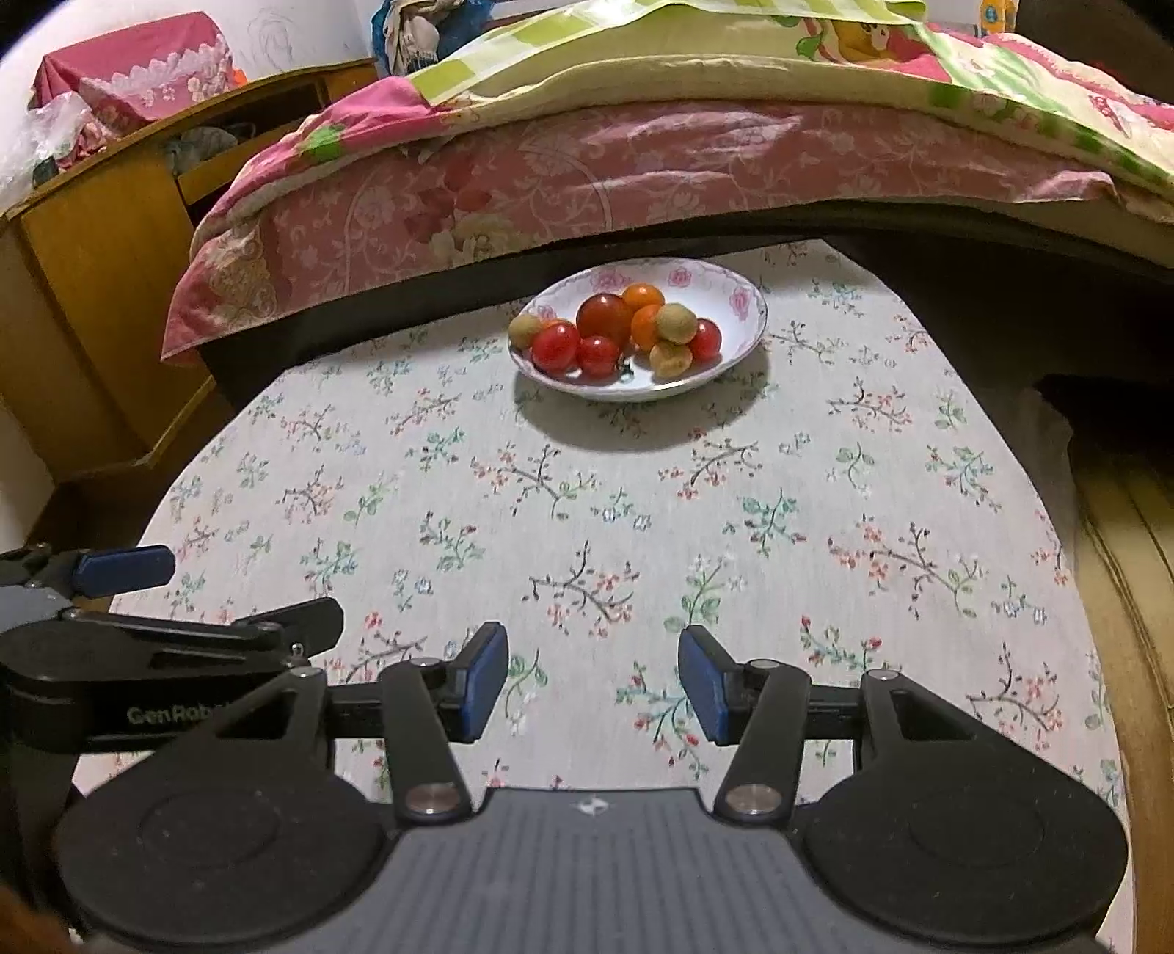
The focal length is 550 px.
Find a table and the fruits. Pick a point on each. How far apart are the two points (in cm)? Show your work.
Table: at (588, 514), depth ≈ 30.4 cm
Fruits: at (613, 331), depth ≈ 37.1 cm
Gap in the image plane ≈ 12.9 cm
Depth gap = 37.1 − 30.4 = 6.7 cm
Straight-line distance = √(gap in the image plane² + depth gap²) = √(12.9² + 6.7²) = 14.5 cm
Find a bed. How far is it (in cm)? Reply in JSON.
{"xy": [661, 169], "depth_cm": 37.8}
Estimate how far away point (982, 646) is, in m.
0.20
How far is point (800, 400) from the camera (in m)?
0.33
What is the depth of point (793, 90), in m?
0.33
